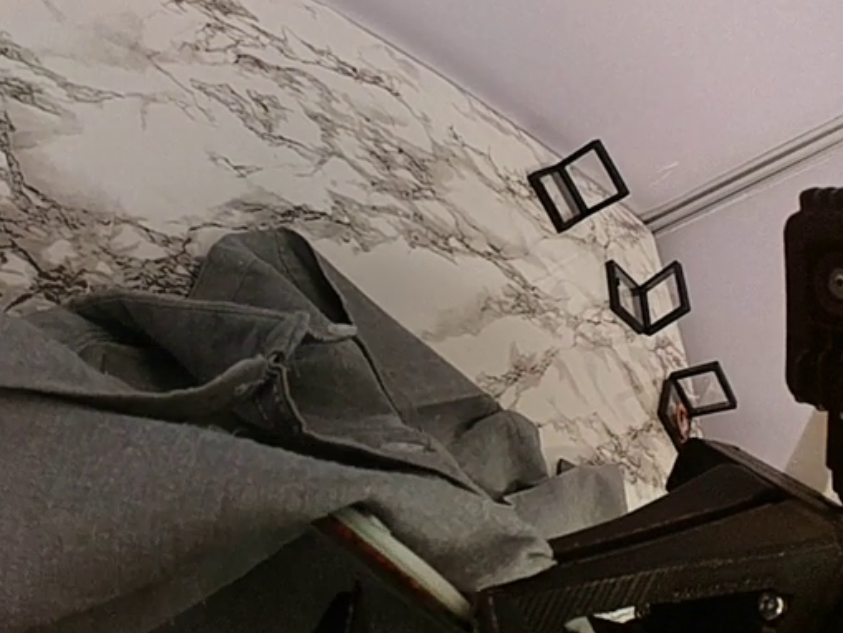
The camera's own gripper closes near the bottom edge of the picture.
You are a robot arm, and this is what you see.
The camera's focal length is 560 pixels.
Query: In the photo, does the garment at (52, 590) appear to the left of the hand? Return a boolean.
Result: True
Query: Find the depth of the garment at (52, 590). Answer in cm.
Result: 8.0
